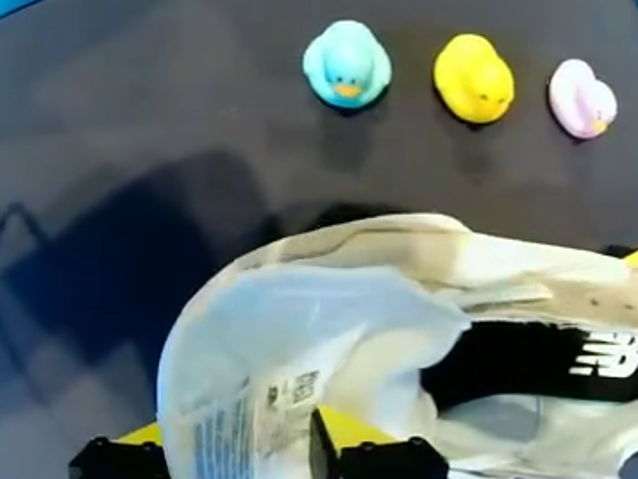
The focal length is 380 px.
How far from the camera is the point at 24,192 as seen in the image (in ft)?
0.671

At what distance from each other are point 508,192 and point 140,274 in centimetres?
21.9

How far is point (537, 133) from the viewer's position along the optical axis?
202mm

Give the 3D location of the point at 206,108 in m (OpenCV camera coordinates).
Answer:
(-0.063, -0.078, 0.205)

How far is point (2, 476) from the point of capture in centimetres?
19.2

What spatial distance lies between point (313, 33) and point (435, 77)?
7.7 cm

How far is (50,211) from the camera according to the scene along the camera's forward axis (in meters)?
0.203

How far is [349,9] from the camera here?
208 mm

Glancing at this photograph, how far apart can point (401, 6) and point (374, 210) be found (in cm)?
13.7

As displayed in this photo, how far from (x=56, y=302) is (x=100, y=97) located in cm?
14.1

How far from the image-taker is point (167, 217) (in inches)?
7.94

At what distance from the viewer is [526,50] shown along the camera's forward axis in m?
0.205

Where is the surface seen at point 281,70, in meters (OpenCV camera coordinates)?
(-0.019, -0.099, 0.206)

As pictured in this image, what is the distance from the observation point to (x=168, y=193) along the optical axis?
20.2 cm

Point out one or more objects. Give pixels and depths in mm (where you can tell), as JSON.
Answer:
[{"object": "tongue", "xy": [229, 453]}, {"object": "teal duck", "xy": [347, 65], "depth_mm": 166}]
